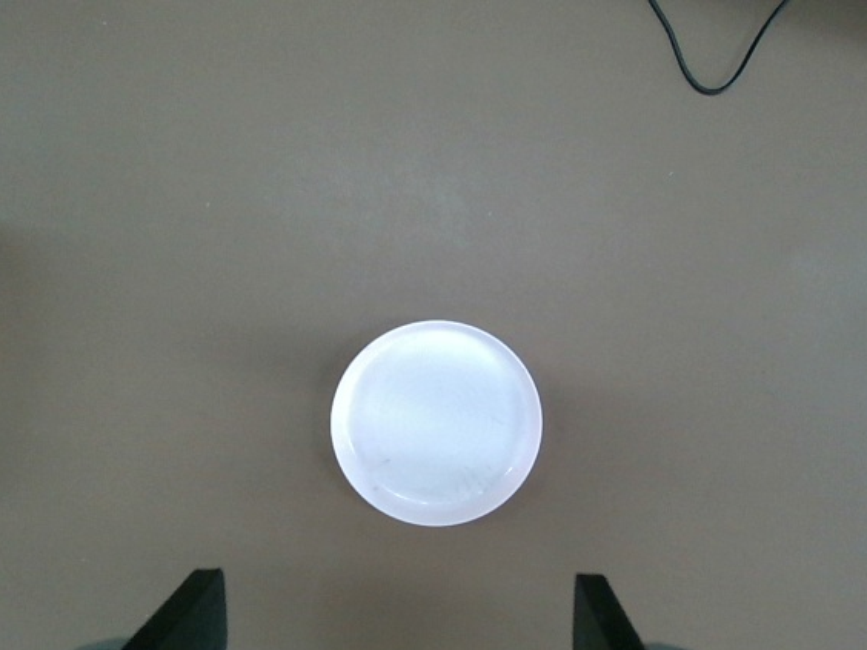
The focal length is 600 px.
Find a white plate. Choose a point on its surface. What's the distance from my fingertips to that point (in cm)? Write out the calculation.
Where the fingertips would meet: pixel (405, 587), depth ~ 16.4 cm
White plate: pixel (435, 406), depth ~ 53.3 cm
Forward = object depth - fingertip depth = 53.3 - 16.4 = 36.9 cm
Right of the fingertips ~ 0.3 cm
Down from the fingertips ~ -2.8 cm
Total distance = sqrt(forward**2 + right**2 + down**2) = sqrt(36.9**2 + 0.3**2 + (-2.8)**2) = 37.0 cm
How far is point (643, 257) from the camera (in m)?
0.53
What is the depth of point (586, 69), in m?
0.50
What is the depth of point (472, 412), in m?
0.53
